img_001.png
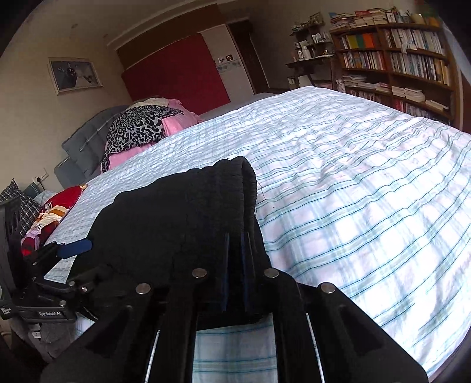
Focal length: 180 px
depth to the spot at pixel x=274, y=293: 7 cm
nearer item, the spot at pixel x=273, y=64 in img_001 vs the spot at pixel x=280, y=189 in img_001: The spot at pixel x=280, y=189 in img_001
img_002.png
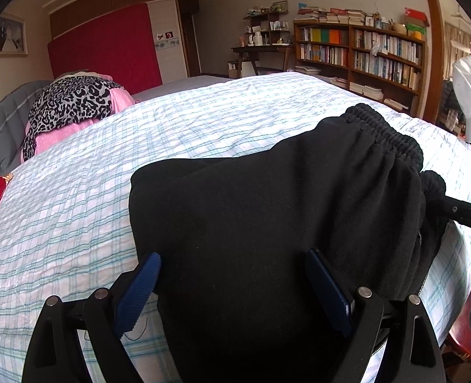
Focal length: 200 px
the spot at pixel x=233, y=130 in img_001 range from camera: 56 cm
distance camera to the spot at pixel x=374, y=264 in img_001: 10 cm
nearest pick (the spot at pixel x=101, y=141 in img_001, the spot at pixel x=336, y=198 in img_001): The spot at pixel x=336, y=198 in img_001
